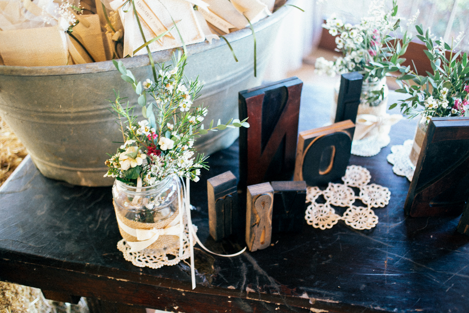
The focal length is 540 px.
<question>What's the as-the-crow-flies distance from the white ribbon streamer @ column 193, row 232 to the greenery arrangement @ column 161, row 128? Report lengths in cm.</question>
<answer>Approximately 17.4 cm.</answer>
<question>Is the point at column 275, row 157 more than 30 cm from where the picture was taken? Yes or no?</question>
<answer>Yes.</answer>
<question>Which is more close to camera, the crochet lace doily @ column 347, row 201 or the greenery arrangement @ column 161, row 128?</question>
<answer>The greenery arrangement.</answer>
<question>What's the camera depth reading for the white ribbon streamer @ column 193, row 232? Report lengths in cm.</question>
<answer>Approximately 77.2 cm.</answer>
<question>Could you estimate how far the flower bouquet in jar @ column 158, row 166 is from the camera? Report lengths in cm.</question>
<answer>Approximately 66.4 cm.</answer>
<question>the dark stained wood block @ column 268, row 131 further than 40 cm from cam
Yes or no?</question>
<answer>Yes.</answer>
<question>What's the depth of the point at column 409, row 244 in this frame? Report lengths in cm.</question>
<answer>Approximately 75.8 cm.</answer>
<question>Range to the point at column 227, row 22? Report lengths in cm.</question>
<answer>Approximately 81.9 cm.</answer>
